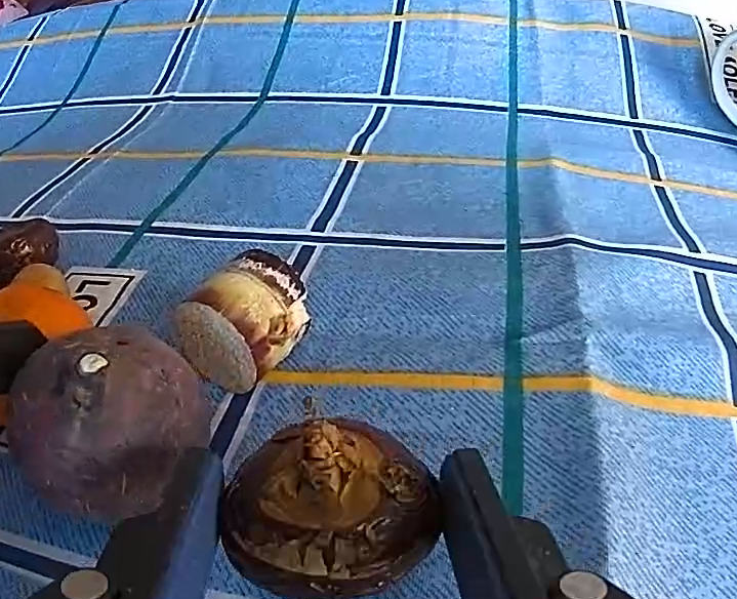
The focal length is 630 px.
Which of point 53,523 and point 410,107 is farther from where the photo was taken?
point 410,107

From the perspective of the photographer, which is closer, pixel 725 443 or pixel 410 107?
pixel 725 443

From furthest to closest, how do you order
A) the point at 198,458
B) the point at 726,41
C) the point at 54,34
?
the point at 54,34
the point at 726,41
the point at 198,458

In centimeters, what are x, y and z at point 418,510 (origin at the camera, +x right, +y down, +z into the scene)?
(0.9, 3.8, 10.9)

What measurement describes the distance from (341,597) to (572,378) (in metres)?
0.099

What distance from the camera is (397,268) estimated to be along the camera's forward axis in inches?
9.05

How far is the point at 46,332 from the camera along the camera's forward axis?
16.4 cm

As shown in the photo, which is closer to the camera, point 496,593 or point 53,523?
point 496,593

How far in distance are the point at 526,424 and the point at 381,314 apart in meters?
0.065

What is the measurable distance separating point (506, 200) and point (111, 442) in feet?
0.662

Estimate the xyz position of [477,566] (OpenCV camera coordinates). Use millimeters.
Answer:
(16, 39, 86)

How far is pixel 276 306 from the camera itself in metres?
0.178

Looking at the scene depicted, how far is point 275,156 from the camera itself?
317 millimetres

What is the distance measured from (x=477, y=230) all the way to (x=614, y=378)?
96 mm

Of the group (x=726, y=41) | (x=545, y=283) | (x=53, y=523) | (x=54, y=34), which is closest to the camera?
(x=53, y=523)

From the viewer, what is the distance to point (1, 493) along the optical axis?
0.489 feet

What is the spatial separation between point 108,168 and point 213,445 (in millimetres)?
211

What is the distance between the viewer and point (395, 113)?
1.180 ft

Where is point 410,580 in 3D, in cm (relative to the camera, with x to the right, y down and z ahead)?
(1.0, 6.2, 13.1)

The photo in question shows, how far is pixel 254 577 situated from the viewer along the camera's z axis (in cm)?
10.7

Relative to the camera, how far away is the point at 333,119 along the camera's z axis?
357 millimetres

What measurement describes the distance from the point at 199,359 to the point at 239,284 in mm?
25

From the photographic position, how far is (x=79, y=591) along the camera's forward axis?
0.224ft
